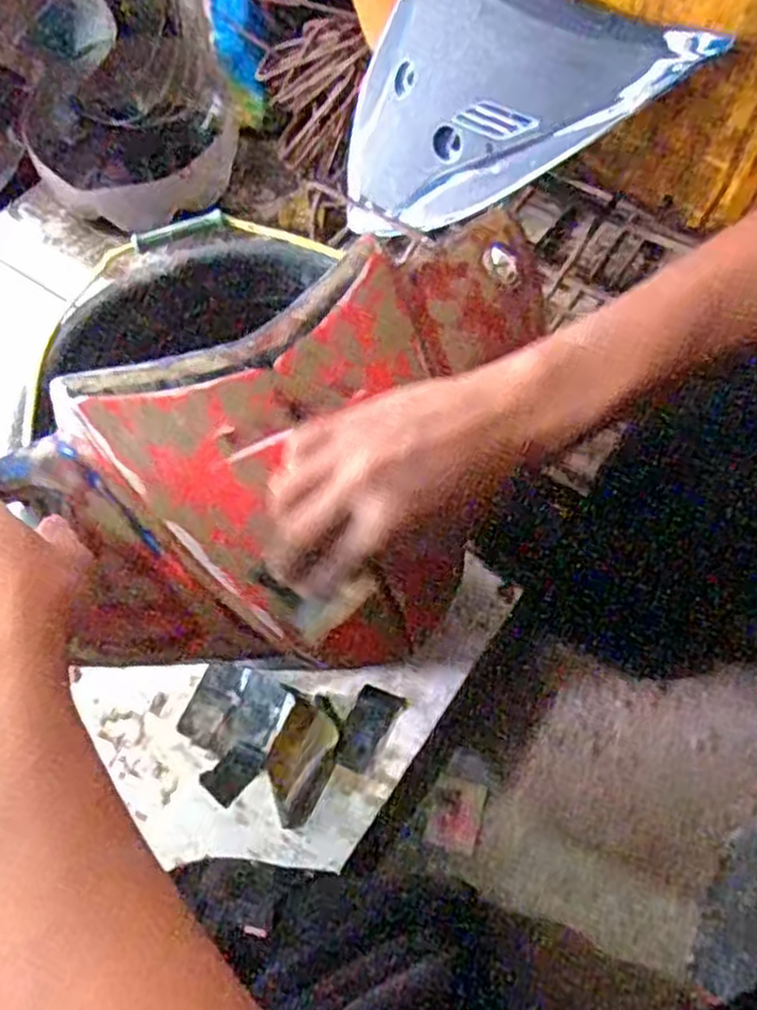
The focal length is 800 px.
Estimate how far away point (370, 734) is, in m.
0.730
